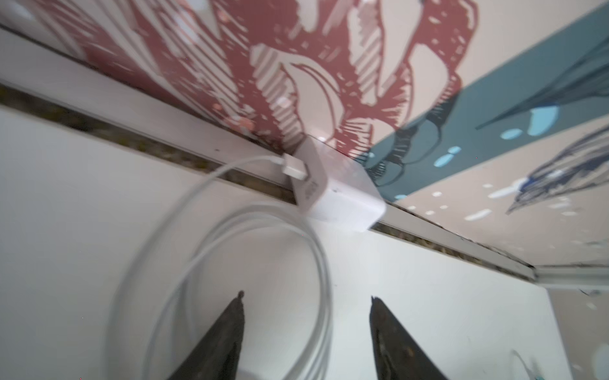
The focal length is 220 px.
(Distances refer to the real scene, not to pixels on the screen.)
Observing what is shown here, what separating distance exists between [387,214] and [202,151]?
0.18m

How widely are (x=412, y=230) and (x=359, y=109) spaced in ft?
0.54

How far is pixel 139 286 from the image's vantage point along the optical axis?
82 millimetres

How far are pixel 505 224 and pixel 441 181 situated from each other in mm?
179

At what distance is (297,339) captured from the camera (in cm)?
11.4

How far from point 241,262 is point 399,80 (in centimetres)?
11.7

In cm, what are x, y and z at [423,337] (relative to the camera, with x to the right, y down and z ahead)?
(9.5, 11.0, 17.7)

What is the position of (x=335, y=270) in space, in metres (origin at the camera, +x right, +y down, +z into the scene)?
(0.020, 0.048, 0.140)

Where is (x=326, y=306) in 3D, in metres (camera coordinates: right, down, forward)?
(0.013, 0.064, 0.129)

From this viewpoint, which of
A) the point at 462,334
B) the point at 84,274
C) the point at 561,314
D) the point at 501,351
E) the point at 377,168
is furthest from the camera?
the point at 561,314

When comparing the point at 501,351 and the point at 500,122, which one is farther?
the point at 501,351

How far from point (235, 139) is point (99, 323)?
0.329 feet

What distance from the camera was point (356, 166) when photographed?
162 mm

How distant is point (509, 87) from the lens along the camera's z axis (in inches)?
4.42

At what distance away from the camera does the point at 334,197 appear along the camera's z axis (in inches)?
4.76

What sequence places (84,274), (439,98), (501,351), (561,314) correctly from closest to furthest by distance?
(84,274) → (439,98) → (501,351) → (561,314)

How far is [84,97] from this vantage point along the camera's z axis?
0.10 metres

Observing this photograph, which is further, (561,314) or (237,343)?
(561,314)

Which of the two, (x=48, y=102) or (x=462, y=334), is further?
(x=462, y=334)

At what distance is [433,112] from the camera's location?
0.423 feet

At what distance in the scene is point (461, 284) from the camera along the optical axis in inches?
9.45

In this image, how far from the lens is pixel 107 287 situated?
77mm

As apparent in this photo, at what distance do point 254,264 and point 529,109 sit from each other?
17.3cm
